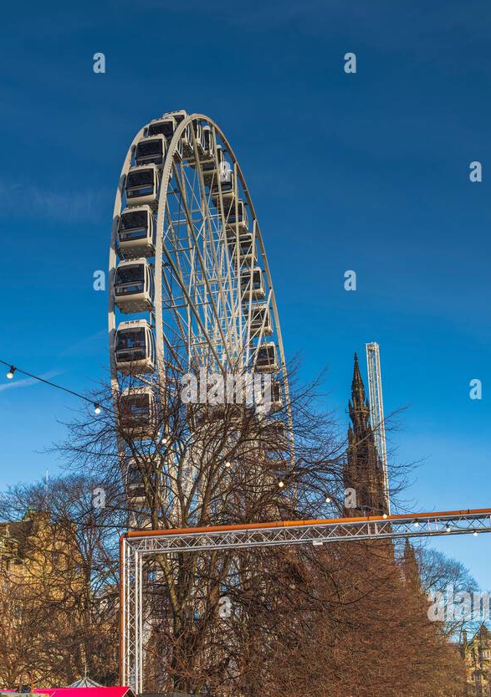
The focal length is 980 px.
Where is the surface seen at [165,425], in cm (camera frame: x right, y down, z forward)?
(-235, 225, 2848)

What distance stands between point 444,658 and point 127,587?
34833 millimetres

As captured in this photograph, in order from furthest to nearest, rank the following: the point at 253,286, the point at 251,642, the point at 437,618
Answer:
the point at 437,618 > the point at 253,286 > the point at 251,642

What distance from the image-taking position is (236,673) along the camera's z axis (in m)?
27.0

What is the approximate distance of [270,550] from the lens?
28700 millimetres

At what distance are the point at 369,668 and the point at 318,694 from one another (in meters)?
3.42

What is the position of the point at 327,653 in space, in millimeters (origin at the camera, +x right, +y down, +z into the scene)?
(2324, 8623, 27104)

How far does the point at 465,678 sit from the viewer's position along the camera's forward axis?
6763cm

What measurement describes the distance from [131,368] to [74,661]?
39.0 feet

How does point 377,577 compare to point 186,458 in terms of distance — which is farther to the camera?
point 377,577

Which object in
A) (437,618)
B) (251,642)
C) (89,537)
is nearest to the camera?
(251,642)

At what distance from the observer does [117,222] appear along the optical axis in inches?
1223

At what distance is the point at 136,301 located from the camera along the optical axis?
96.4 ft

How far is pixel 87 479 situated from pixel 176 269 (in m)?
11.9

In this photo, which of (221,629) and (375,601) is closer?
(221,629)

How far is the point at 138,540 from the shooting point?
23.6m

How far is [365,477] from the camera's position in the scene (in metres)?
30.8

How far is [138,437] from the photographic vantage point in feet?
92.4

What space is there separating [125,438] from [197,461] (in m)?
2.48

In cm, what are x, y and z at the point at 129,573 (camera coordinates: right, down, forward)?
(-287, 554, 2371)

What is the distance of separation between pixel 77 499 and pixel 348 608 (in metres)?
12.8

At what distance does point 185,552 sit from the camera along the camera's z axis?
27953mm

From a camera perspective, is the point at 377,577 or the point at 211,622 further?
the point at 377,577
